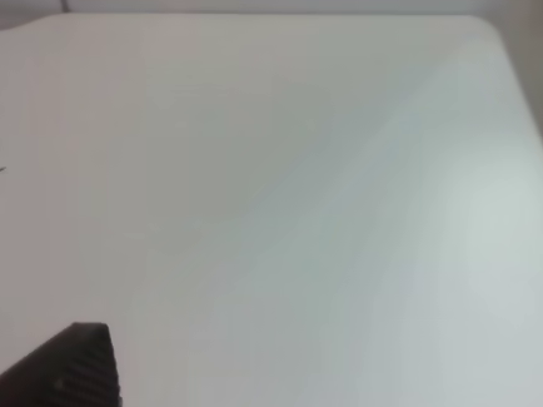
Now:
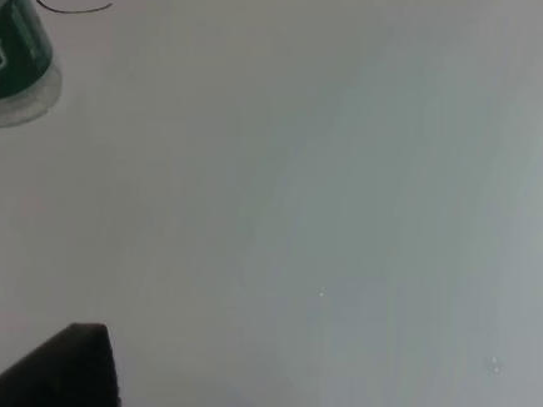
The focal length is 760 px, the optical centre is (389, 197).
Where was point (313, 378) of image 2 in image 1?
out of view
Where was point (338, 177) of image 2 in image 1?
[217, 336]
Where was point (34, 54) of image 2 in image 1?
out of view
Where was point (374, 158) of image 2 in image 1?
[250, 317]
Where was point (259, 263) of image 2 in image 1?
out of view
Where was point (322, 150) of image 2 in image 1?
[203, 311]
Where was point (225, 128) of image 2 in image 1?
[116, 292]
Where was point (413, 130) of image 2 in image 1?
[285, 290]
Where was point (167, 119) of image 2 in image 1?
[61, 285]
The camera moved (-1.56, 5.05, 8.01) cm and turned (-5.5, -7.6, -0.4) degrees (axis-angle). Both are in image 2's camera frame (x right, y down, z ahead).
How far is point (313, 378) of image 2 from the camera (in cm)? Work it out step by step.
Same point in image 1: out of view, so can't triangulate
Depth by eye ≈ 34.1 cm
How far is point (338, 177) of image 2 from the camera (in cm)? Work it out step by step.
Same point in image 1: (217, 336)
Lens distortion: small
Without the rotation = (217, 336) rotated by (5.5, 7.6, 0.4) degrees = (321, 259)
Disparity in y = 259 - 177 = 82 px
Pixels from centre = 259 - 197 = 62 px
Depth = (focal length · move down - pixels from centre · move ahead) / disparity = (760 · 5.05 - 62 · 8.01) / 82 = (3838 - 496.62) / 82 = 3341.38 / 82 = 40.7 cm
